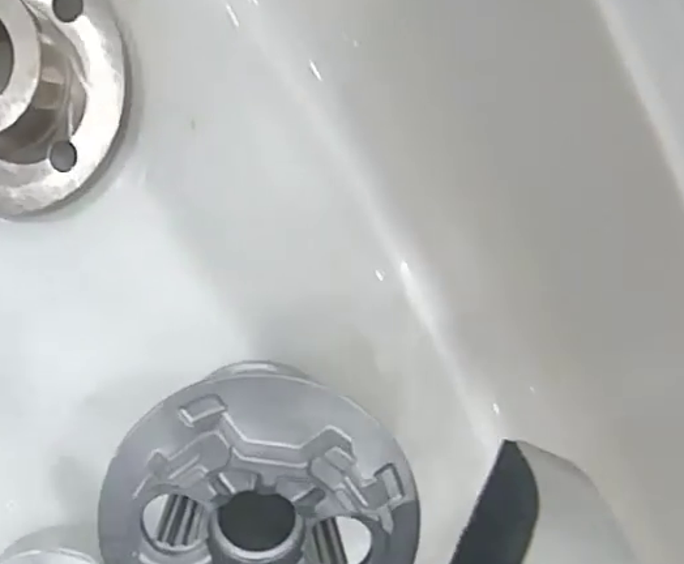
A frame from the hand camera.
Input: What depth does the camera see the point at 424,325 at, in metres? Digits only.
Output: 0.170
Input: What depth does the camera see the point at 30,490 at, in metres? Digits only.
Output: 0.162
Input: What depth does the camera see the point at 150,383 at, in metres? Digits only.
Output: 0.164
